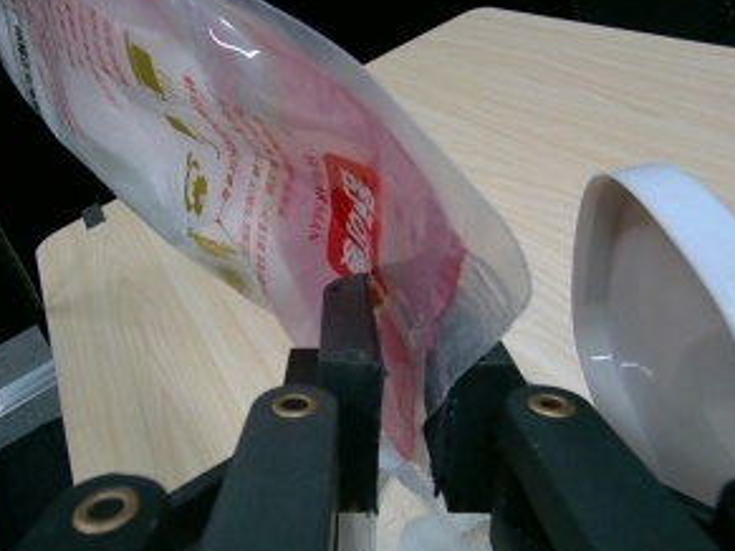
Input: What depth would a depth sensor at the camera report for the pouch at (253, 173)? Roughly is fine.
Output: 13 centimeters
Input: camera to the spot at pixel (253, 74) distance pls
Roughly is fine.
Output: 10 centimeters
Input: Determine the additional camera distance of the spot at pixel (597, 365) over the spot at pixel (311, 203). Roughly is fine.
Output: 4 centimeters
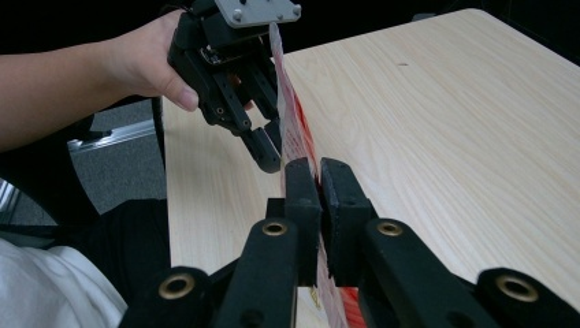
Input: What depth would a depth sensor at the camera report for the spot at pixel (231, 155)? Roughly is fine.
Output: 38 centimeters
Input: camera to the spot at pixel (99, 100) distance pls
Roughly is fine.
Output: 31 centimeters
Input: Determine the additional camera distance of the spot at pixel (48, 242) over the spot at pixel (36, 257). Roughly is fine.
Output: 6 centimeters
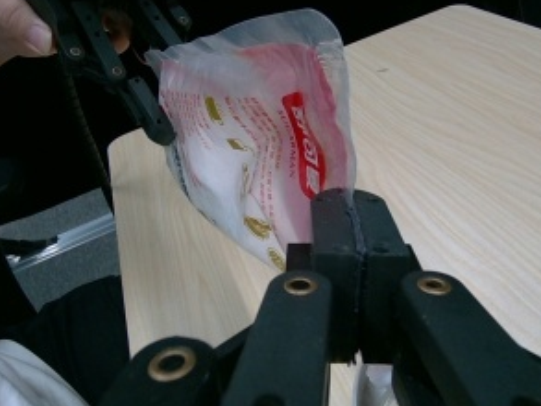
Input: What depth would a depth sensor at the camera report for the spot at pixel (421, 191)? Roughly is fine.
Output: 36 centimeters
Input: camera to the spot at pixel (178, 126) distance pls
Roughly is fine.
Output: 24 centimeters
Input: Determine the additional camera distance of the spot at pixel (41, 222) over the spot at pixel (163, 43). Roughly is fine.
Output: 123 centimeters
